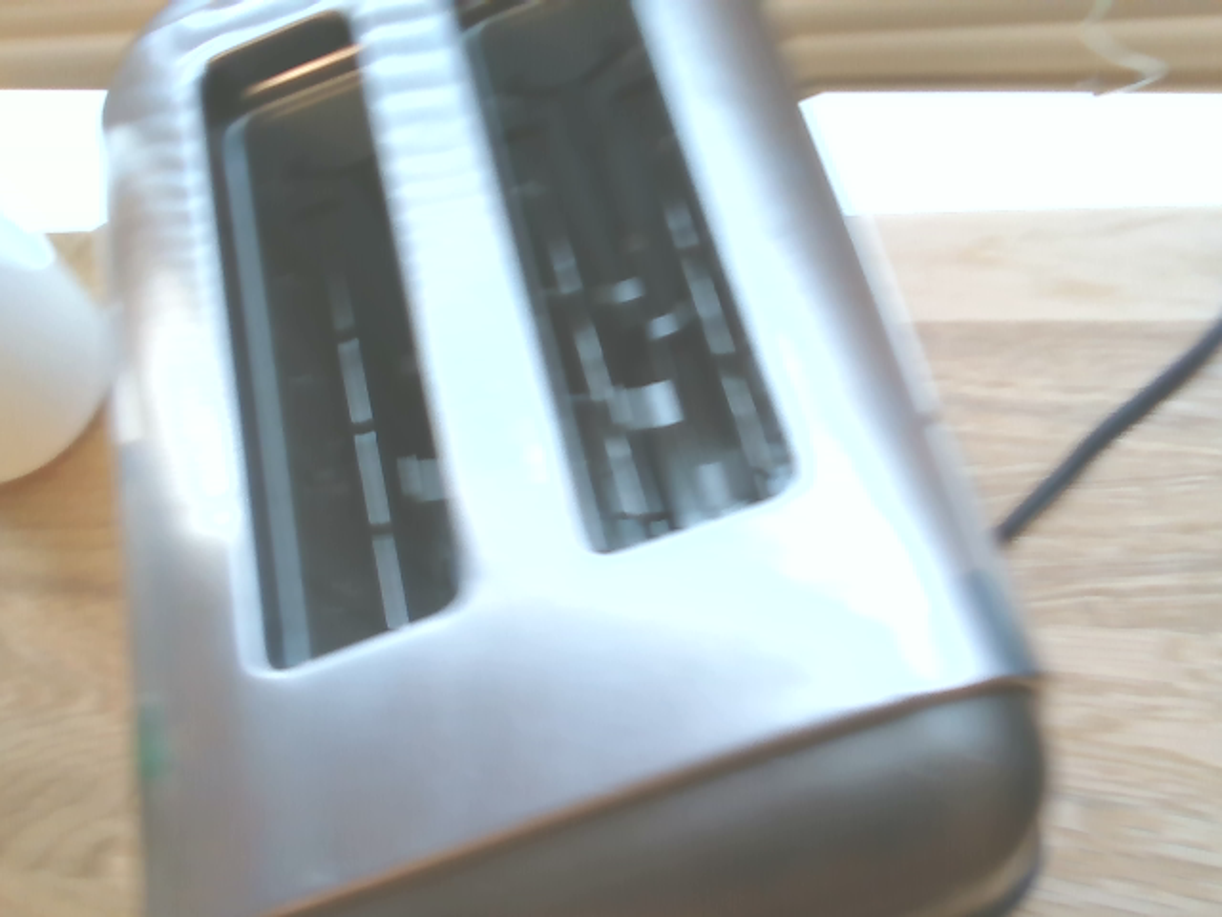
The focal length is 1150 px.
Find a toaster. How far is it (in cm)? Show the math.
Position in the image: (535, 480)
Edges: (121, 458), (946, 458)
Size in the image = 946 - 121 = 825 px
Actual size ≈ 14.9 cm
Distance from the camera = focal length * actual size / size in the image = 1150 * 14.9 / 825 = 20.8 cm
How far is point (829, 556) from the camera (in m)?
0.18
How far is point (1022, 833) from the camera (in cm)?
17.0
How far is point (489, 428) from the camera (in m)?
0.20
